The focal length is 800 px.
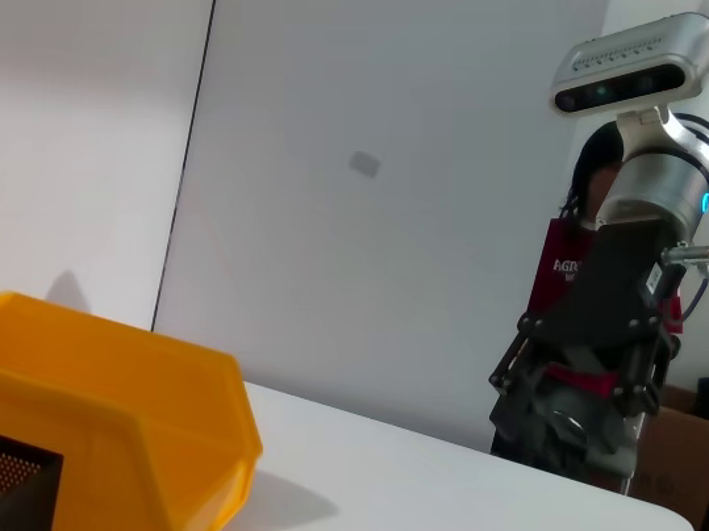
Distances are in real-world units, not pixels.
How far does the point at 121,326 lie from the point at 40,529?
0.696ft

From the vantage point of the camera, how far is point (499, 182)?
850 mm

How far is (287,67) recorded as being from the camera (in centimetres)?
85.4

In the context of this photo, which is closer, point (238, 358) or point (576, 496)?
point (576, 496)

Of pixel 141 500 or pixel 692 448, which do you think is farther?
pixel 692 448

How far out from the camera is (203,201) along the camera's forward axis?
2.917 ft

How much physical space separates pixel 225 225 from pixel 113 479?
1.549ft

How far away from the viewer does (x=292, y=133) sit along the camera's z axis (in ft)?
2.840

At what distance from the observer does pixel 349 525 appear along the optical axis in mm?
630

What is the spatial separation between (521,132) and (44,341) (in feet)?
1.672

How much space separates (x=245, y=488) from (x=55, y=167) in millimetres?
295

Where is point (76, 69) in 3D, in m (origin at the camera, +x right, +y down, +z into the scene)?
(-0.218, -0.155, 0.635)

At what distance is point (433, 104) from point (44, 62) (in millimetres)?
399

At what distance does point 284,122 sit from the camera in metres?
0.865

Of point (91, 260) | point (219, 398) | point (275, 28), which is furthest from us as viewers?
point (275, 28)

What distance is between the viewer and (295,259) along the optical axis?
889 mm

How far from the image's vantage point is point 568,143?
837mm

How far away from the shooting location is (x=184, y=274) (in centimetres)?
90.5

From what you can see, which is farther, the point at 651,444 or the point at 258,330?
the point at 651,444

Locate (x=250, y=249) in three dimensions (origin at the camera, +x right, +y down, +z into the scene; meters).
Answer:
(-0.116, -0.018, 0.892)

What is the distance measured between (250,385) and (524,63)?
45.4 cm

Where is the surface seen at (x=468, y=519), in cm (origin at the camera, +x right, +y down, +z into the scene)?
(9.7, 21.6, 68.4)

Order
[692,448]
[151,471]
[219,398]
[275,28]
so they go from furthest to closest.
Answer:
[692,448] → [275,28] → [219,398] → [151,471]
